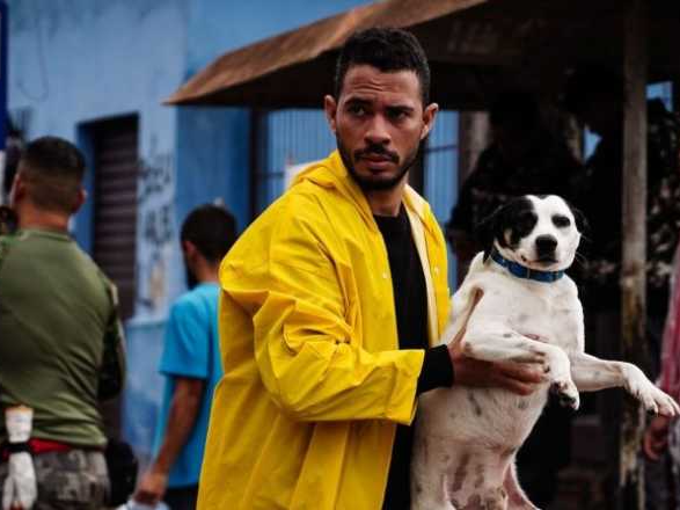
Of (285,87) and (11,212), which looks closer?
(11,212)

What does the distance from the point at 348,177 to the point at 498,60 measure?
500cm

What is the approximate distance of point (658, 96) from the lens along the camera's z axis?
982cm

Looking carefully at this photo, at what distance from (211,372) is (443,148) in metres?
5.96

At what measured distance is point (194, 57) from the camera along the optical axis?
17073 mm

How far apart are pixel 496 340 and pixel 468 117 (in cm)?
901

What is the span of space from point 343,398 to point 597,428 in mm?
8660

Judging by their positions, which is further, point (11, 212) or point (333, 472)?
point (11, 212)

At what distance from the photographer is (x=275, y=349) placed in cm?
389

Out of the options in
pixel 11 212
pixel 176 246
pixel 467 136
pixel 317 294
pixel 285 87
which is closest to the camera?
pixel 317 294

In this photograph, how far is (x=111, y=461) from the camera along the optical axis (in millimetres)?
6448

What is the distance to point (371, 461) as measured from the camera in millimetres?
4039

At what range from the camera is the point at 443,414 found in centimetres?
423

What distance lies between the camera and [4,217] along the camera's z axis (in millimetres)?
6576

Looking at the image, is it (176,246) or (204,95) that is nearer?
(204,95)

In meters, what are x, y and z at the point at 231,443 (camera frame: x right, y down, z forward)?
(-0.24, 0.41, 4.11)

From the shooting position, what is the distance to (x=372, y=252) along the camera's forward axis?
13.4 feet

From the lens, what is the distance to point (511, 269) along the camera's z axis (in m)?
4.31

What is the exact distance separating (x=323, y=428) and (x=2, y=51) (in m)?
6.28

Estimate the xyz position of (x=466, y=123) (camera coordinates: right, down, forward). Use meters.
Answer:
(0.88, -0.92, 13.00)

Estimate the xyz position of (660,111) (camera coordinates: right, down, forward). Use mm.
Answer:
(1487, -663, 8622)

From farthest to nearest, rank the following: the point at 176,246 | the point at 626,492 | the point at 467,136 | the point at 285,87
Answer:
1. the point at 176,246
2. the point at 467,136
3. the point at 285,87
4. the point at 626,492

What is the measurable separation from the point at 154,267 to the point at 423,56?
44.8 feet
